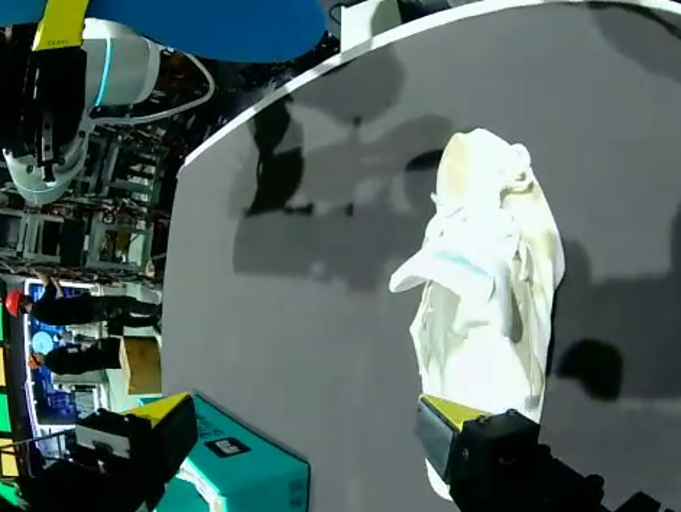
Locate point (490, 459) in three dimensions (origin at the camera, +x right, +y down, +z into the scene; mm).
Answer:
(37, 47, 55)

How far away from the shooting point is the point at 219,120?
2.437m

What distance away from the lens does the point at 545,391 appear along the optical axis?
0.202 m

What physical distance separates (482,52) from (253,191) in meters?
0.430

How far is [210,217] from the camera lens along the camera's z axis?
2.066ft

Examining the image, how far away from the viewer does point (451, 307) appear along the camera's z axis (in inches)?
6.80

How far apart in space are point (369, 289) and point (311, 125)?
0.282 m

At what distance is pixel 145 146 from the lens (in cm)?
202.2

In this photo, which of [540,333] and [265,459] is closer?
[540,333]

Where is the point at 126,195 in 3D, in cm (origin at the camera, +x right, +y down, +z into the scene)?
(-162.8, -51.4, 191.6)

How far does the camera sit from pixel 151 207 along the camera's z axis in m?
2.193

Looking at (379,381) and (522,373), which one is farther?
(379,381)

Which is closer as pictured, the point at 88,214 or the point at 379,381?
the point at 379,381

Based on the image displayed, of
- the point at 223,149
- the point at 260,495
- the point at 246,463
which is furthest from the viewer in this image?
the point at 223,149

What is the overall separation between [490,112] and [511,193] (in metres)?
0.141

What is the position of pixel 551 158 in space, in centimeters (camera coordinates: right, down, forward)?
(20.0, -9.8, 22.9)

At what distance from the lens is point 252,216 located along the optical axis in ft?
1.698

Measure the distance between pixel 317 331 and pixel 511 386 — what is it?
0.871 feet

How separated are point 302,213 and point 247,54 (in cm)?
26.8

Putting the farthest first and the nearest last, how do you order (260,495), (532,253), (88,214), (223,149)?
(88,214) → (223,149) → (260,495) → (532,253)

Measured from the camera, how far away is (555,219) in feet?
0.732

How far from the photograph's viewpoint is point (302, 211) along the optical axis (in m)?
0.432

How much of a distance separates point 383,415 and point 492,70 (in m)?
0.412
